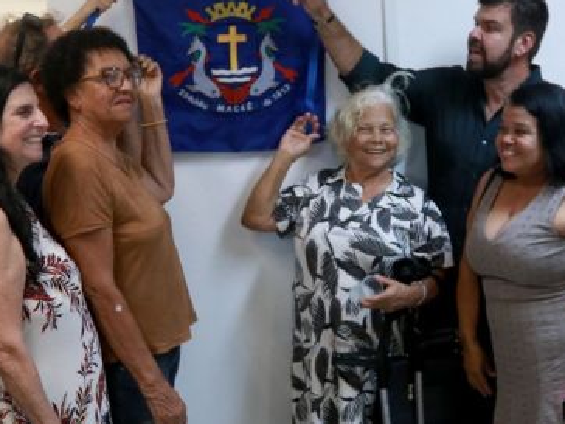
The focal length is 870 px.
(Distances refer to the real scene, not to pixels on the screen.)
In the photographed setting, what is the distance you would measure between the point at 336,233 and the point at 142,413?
30.8 inches

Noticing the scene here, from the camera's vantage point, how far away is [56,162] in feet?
6.89

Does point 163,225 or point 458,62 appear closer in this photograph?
point 163,225

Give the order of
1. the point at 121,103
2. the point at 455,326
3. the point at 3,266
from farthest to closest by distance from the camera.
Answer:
the point at 455,326
the point at 121,103
the point at 3,266

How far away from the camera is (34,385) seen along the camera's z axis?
175 centimetres

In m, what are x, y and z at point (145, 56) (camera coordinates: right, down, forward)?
(-0.43, -0.49, 2.70)

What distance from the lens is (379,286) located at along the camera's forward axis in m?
2.57

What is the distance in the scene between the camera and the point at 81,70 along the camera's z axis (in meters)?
2.17

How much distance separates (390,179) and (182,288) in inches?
29.4

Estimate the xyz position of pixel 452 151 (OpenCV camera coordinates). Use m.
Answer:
(0.54, -0.19, 2.72)

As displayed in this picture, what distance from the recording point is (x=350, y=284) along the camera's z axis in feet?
8.49

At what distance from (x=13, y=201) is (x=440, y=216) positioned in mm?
1369

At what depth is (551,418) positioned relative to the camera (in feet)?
7.51

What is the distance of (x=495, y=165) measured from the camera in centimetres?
254

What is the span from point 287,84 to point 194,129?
0.34 m

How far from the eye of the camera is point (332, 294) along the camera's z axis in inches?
102

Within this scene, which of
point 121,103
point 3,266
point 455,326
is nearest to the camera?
point 3,266

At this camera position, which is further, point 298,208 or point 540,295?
point 298,208

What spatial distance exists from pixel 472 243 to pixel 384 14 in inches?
34.7

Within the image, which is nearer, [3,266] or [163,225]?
[3,266]

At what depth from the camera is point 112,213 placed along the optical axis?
2130 millimetres

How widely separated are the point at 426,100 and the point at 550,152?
1.92 feet

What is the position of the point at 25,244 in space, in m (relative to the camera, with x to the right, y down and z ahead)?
(-0.53, 0.07, 1.80)
